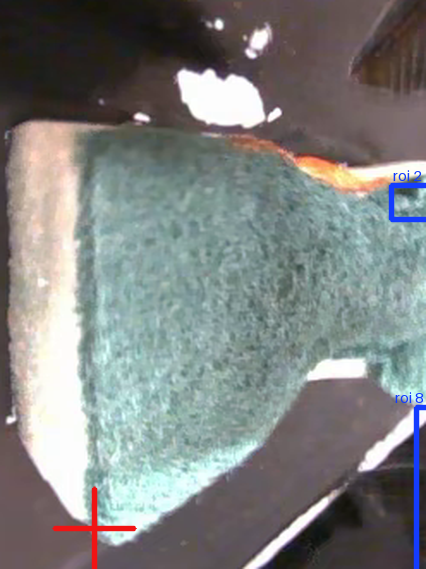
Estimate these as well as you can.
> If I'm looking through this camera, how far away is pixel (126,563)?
Approximately 12.2 cm.
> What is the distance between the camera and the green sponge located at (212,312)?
Approximately 7.1 cm.
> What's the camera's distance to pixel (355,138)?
Approximately 13.1 cm.
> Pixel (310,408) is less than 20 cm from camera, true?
Yes.
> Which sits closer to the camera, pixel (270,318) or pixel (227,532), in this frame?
Pixel (270,318).
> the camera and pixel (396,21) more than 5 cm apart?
Yes.
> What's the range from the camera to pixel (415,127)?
Approximately 14.4 cm.
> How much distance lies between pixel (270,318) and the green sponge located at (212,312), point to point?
Approximately 0.9 cm.
